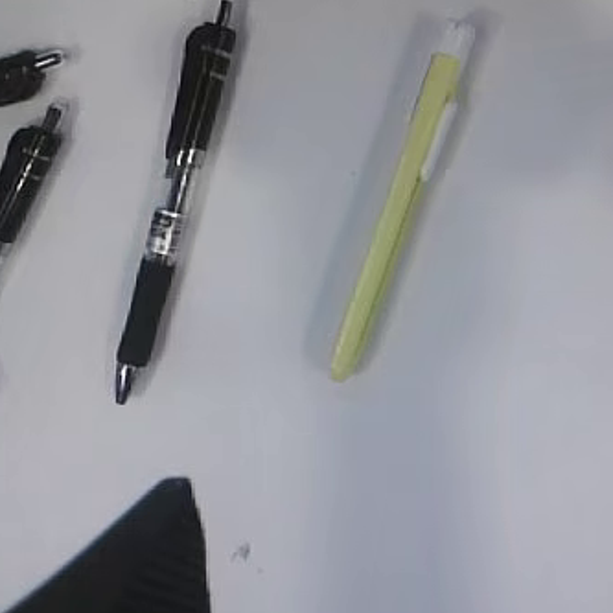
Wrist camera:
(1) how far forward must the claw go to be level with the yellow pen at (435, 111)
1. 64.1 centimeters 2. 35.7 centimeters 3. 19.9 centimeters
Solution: 3. 19.9 centimeters
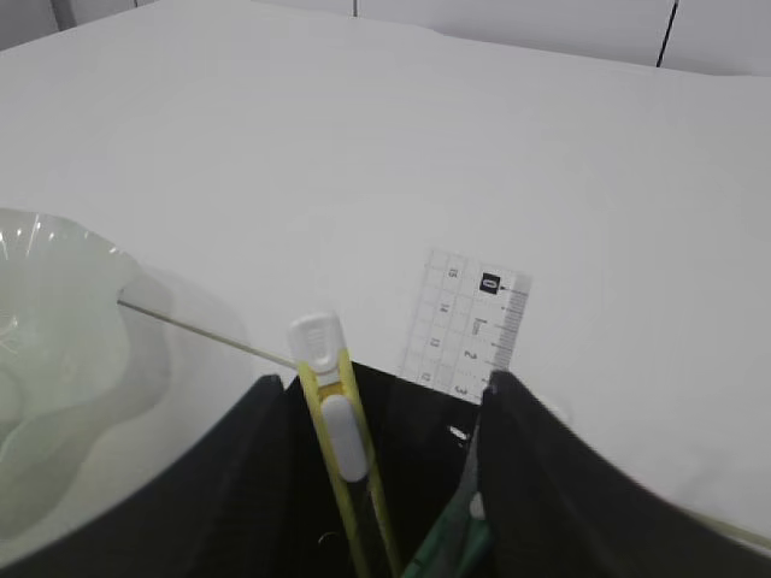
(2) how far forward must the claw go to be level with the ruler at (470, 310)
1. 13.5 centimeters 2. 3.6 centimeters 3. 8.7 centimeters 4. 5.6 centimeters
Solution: 2. 3.6 centimeters
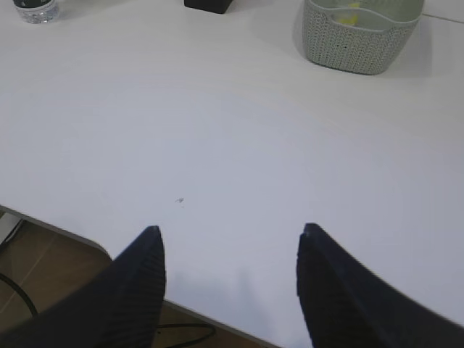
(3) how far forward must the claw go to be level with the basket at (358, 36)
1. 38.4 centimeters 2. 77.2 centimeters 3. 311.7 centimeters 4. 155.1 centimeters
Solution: 1. 38.4 centimeters
